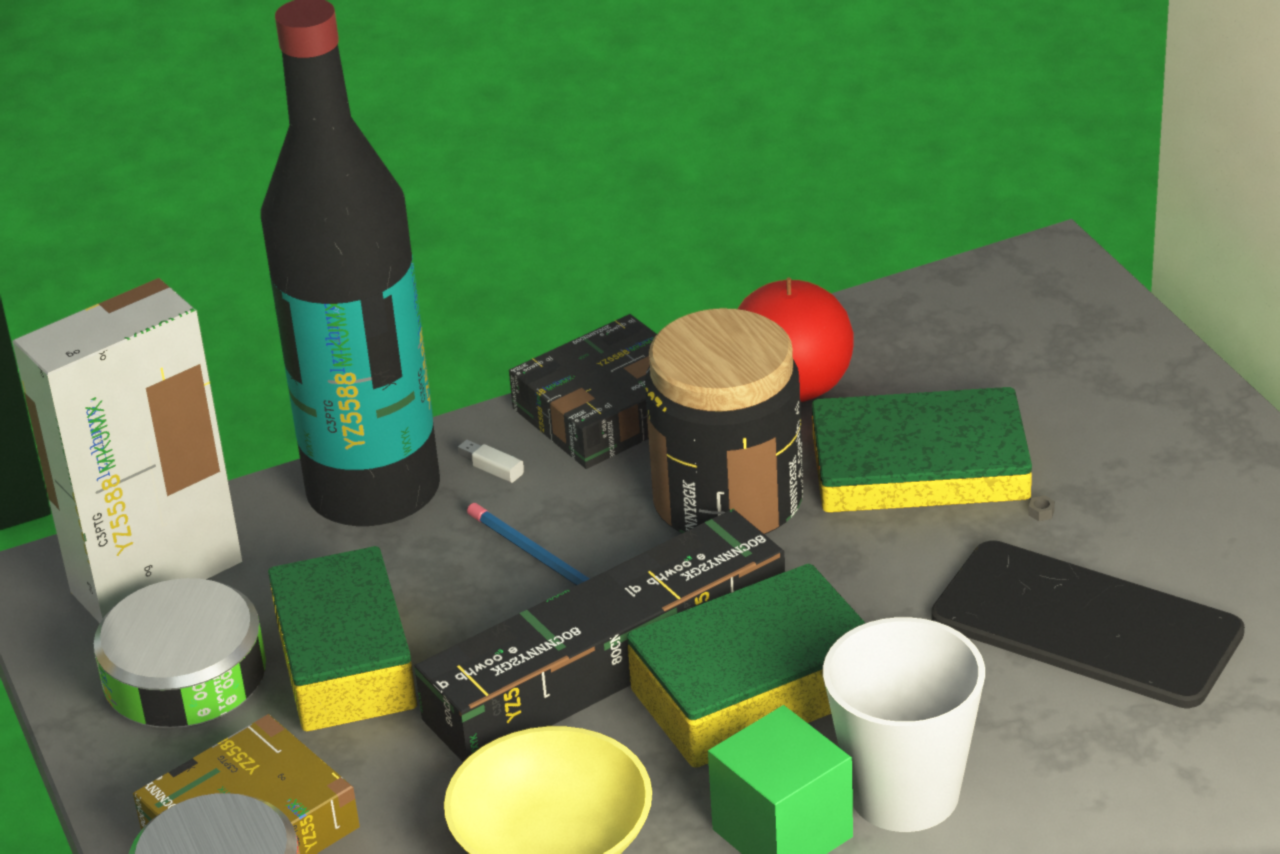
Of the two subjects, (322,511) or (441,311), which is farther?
(441,311)

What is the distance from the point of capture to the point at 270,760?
1414 millimetres

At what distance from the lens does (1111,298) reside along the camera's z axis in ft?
5.680

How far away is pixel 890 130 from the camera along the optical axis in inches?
136.46

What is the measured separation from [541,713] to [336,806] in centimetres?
12.0

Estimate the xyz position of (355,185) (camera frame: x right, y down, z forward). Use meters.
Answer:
(-0.146, -0.124, 1.484)

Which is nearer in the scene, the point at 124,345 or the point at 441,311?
the point at 124,345

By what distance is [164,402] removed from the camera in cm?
149.4

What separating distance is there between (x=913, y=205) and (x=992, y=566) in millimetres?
1838

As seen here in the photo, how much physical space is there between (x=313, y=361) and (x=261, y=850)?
358 millimetres

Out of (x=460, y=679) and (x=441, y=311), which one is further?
(x=441, y=311)

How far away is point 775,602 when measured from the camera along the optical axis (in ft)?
4.823

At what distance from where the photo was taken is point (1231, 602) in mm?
1508

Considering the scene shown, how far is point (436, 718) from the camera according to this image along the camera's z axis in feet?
4.765

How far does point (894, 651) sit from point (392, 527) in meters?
0.331

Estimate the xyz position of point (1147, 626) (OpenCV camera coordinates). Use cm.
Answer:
(26.0, 10.2, 148.5)

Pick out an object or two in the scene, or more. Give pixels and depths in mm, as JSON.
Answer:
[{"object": "sponge", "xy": [739, 659], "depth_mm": 1438}, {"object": "box", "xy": [265, 776], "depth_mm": 1405}]

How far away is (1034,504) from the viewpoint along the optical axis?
157.4 cm
